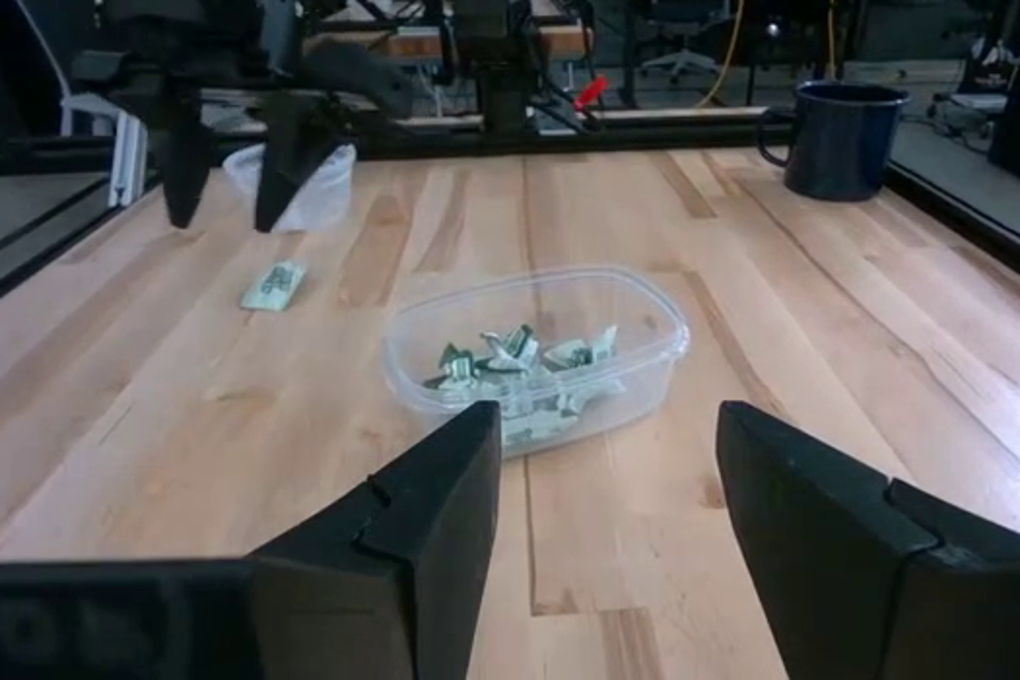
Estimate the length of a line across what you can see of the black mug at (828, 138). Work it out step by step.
Physical size ≈ 11.3 cm
Endpoints: (820, 199), (837, 82)
Apparent size = sqrt((837 - 820)^2 + (199 - 82)^2) = 118 px
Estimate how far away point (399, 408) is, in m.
0.33
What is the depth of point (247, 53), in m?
0.34
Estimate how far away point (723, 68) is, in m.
3.49
